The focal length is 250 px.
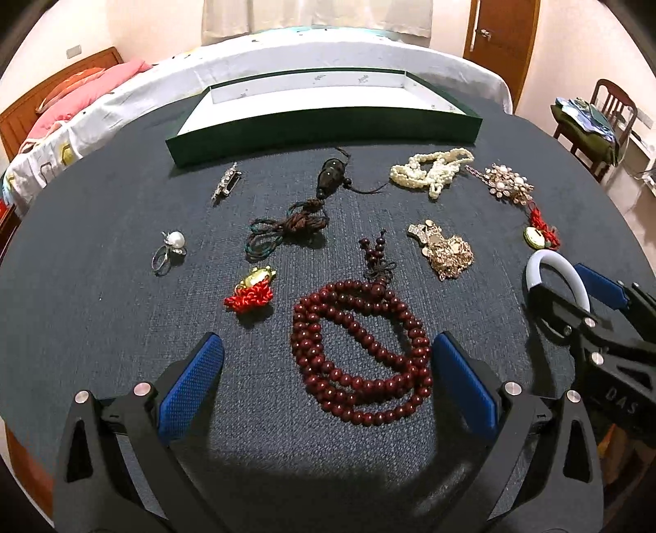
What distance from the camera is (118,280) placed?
5.10 inches

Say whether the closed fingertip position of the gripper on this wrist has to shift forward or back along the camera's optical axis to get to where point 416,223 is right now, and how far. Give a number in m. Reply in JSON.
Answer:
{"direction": "forward", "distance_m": 0.027}

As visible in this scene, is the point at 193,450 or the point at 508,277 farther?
the point at 508,277

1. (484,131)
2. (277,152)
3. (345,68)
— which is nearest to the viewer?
(277,152)

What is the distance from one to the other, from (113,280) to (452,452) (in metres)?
0.224

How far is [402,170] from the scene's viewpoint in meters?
0.180

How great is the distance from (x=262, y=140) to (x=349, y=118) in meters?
0.079

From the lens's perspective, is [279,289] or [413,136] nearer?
[279,289]

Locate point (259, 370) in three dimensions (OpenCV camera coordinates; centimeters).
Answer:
(-3.1, 4.8, 10.4)

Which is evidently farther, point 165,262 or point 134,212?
point 134,212

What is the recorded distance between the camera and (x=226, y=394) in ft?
0.317

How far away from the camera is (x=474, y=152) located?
225 millimetres

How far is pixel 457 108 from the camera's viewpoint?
0.243 meters

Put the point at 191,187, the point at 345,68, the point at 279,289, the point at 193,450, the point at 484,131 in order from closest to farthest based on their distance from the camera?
1. the point at 193,450
2. the point at 279,289
3. the point at 191,187
4. the point at 484,131
5. the point at 345,68

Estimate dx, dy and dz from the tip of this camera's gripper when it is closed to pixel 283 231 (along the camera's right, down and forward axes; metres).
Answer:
(-0.025, -0.054, 0.013)

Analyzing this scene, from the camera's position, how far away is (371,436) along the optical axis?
87mm

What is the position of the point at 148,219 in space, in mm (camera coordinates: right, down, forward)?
(-144, -36, 162)

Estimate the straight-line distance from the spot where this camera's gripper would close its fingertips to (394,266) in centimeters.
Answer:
5.0

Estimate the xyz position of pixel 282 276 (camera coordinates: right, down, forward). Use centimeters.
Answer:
(-2.4, 0.7, 13.3)

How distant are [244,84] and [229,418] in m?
0.414

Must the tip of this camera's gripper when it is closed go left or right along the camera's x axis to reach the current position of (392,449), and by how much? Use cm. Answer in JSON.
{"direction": "right", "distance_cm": 2.7}

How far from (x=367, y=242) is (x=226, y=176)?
4.53 inches

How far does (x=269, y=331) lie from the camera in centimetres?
11.5

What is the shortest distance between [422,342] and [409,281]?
0.036 m

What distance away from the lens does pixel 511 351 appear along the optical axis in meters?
0.105

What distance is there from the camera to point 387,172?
19.0cm

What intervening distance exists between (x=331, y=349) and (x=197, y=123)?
305 millimetres
